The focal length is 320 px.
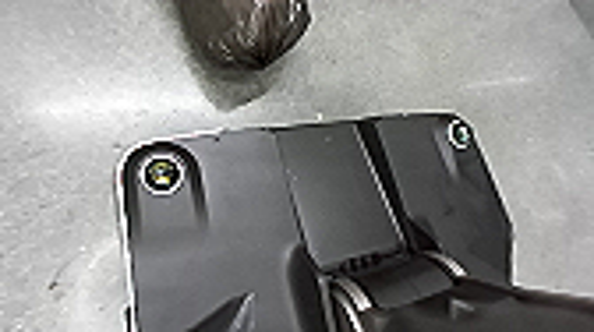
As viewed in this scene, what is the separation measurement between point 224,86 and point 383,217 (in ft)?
1.66

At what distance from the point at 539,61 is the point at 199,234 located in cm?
149.1

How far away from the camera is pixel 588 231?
1.20 m

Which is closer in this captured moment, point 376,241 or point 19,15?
point 376,241

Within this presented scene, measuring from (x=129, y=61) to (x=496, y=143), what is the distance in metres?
1.16

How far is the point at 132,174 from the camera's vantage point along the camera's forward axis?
0.43 metres

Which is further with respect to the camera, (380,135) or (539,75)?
(539,75)

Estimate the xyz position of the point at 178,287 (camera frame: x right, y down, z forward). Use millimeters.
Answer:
(-154, 159, 418)

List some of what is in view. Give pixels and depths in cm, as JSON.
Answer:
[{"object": "glossy dark-brown plastic trash bag", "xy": [249, 30], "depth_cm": 64.4}, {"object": "grey floor", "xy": [65, 107], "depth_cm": 68.2}]

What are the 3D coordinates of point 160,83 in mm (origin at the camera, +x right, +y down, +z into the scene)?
(-320, -196, 755)

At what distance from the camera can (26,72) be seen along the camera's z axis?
2.207 feet

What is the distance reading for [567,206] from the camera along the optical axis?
1.18 m

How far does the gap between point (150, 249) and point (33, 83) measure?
0.53m

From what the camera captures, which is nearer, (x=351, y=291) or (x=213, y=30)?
(x=351, y=291)

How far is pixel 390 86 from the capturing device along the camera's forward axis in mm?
994

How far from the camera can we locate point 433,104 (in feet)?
3.42

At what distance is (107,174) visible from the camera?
0.68 meters

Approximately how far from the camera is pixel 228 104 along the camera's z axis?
31.46 inches
